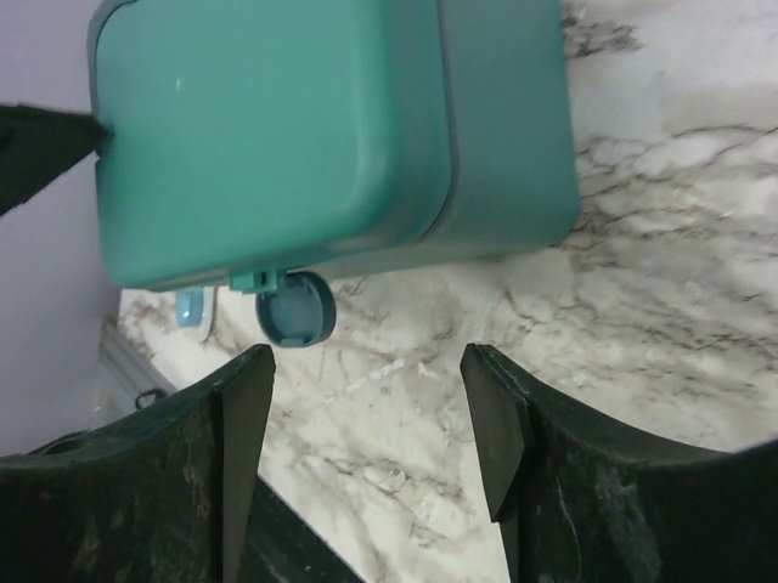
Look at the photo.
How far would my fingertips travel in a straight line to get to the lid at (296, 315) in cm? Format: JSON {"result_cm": 8.1}
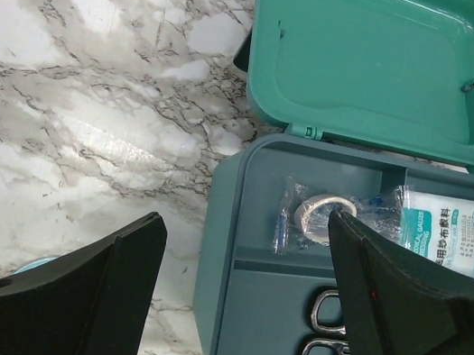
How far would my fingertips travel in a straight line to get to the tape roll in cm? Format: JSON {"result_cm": 7.7}
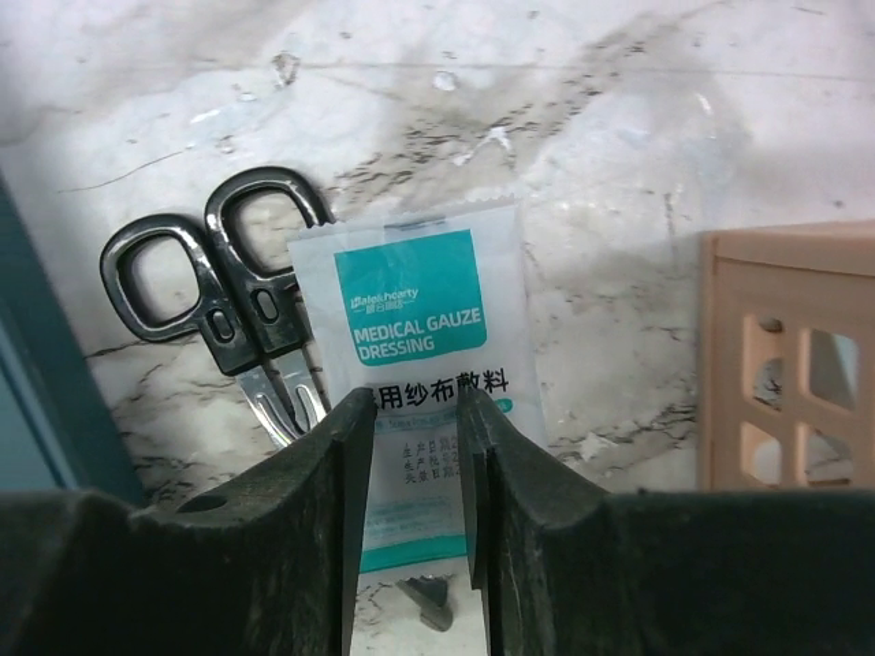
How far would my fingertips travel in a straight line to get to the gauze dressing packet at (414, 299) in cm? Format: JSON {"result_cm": 2.7}
